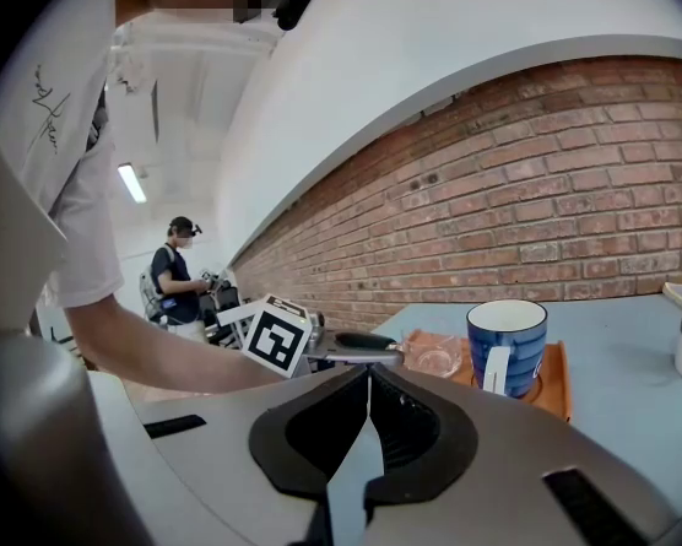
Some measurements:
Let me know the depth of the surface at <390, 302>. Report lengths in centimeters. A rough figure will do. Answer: Around 79 cm.
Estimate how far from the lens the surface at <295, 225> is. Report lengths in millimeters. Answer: It's 1294 mm away.
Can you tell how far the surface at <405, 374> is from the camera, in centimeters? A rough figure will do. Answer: That's 9 cm.
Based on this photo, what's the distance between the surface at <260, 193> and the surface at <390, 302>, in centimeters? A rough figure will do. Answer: Around 124 cm.
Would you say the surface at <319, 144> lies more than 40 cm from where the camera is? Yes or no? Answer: yes
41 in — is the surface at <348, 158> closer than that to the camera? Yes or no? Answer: yes
